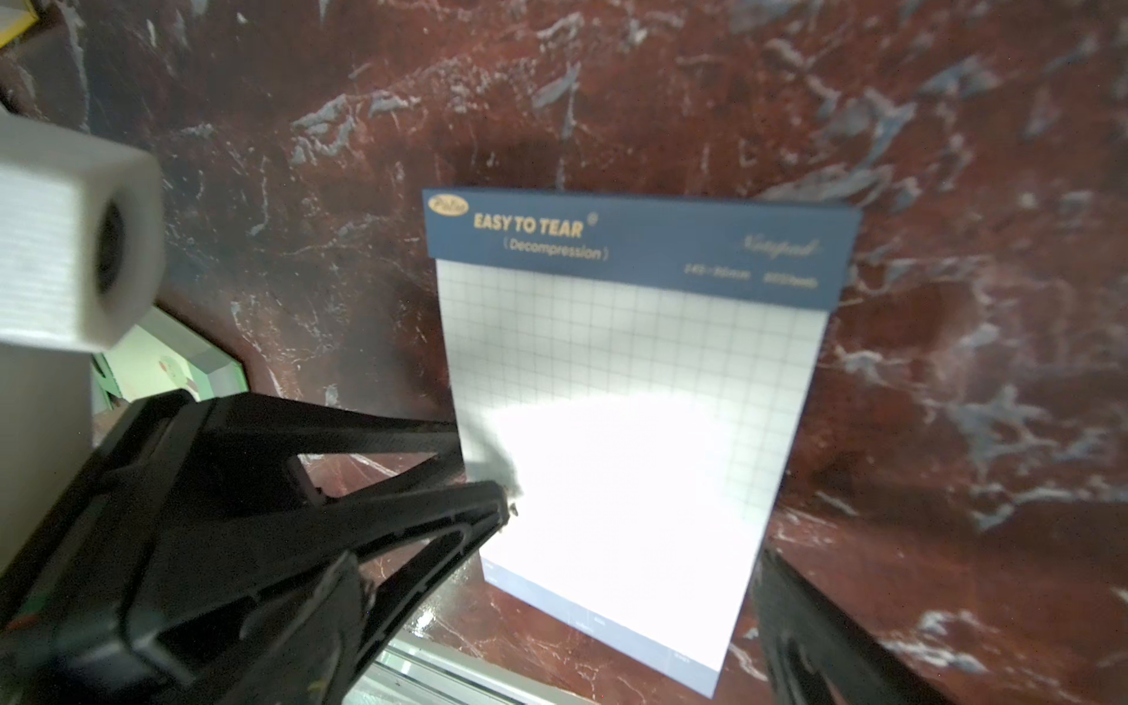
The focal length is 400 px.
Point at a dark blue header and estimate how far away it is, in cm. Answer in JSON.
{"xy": [769, 253], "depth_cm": 7.2}
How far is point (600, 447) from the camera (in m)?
0.11
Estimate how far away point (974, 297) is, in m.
0.07
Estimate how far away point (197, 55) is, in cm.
13.5
